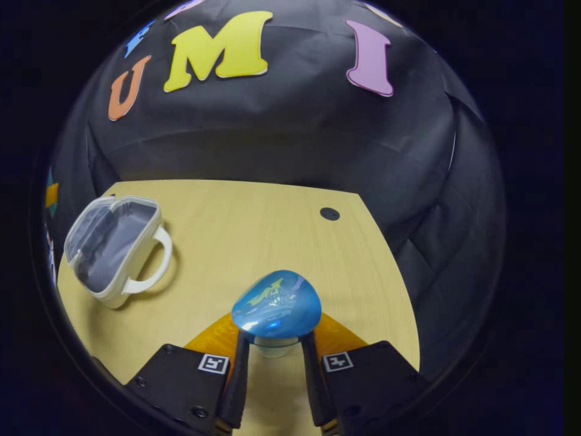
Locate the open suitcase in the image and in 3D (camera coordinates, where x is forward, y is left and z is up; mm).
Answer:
(112, 247), at (289, 408, -77)

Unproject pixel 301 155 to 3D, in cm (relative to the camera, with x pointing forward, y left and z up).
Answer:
(53.9, -3.4, 20.9)

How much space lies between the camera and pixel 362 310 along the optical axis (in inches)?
11.25

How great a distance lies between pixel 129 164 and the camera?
1.805 feet

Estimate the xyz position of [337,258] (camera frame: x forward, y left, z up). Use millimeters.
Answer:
(389, -101, -96)

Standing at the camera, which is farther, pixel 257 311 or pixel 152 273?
pixel 152 273

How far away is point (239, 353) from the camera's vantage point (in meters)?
0.069

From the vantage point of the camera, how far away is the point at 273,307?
8.5 centimetres

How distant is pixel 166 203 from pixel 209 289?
33.2 cm

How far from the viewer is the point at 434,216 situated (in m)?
0.713

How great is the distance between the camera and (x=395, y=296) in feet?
1.037

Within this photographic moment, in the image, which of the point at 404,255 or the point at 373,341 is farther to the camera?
the point at 404,255

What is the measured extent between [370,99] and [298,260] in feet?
1.717

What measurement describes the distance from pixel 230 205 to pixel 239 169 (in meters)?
0.158

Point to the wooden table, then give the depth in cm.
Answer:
(250, 241), 38.9 cm

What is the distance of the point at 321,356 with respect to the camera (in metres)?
0.067

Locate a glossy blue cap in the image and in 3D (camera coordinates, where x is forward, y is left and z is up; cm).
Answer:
(277,303), at (8.6, 0.6, -4.8)

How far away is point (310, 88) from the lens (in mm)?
379

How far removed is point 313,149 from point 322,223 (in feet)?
0.809

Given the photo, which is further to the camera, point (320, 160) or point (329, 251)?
point (320, 160)
